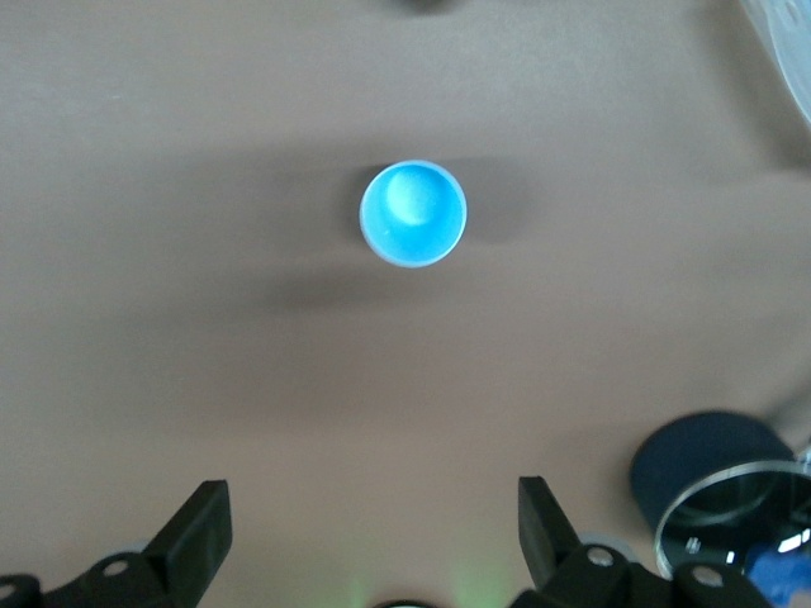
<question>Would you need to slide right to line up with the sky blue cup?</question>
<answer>Yes</answer>
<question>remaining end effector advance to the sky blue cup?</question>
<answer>About 27.4 cm</answer>
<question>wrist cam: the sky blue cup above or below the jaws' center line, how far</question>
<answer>11.5 cm up</answer>
